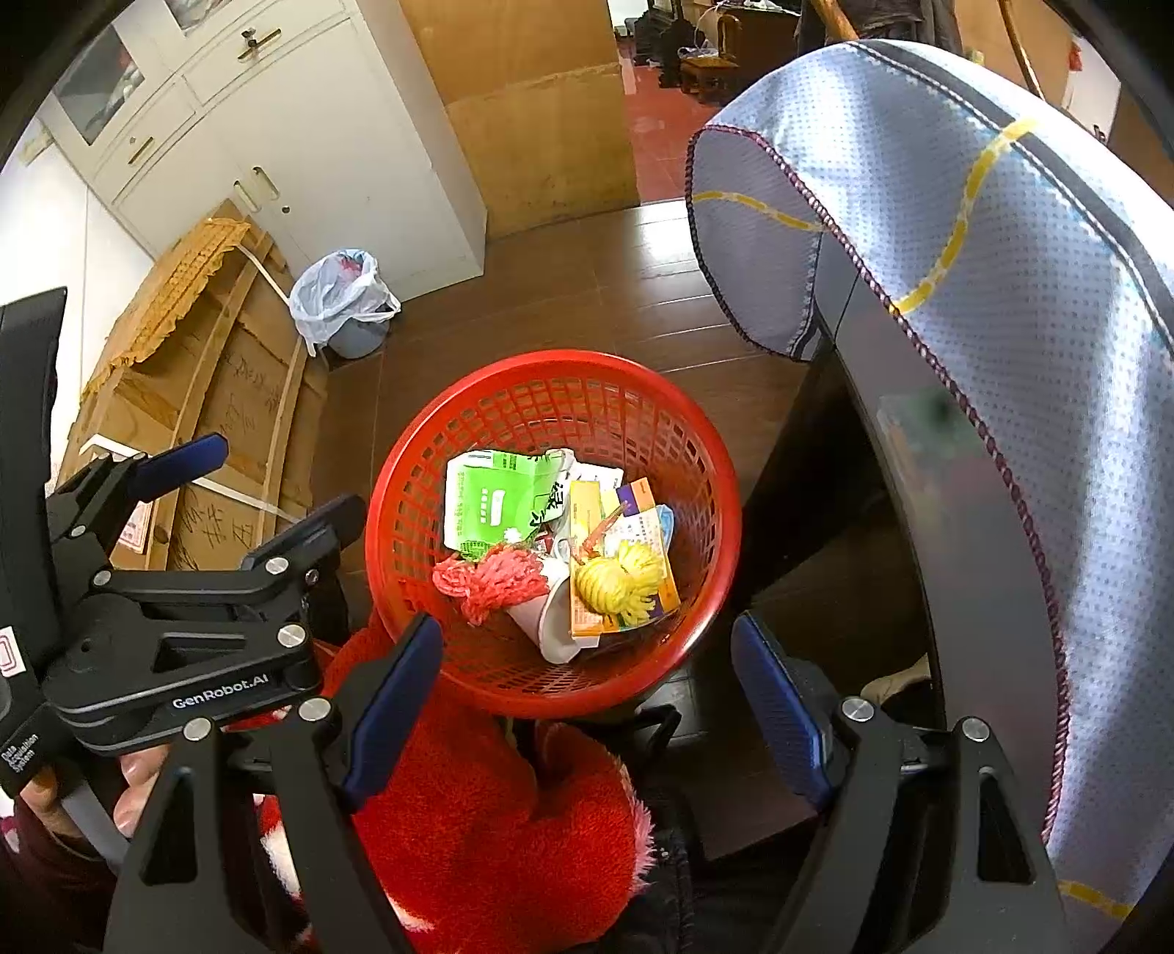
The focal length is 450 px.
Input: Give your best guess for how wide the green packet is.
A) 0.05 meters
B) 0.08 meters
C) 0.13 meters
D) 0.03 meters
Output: B) 0.08 meters
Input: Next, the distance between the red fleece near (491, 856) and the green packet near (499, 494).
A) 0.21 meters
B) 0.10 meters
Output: A) 0.21 meters
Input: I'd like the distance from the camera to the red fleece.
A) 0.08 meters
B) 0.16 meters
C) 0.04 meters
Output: B) 0.16 meters
